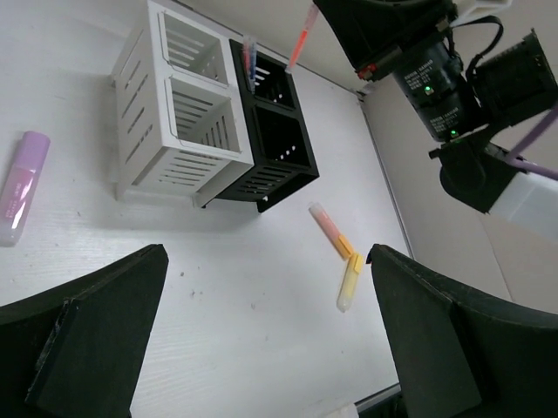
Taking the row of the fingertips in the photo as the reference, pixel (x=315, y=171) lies above it.
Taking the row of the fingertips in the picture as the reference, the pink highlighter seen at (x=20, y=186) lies above it.
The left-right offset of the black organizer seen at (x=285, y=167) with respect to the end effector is 1cm right.
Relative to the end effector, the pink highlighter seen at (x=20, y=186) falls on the left.
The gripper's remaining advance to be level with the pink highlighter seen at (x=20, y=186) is 15cm.
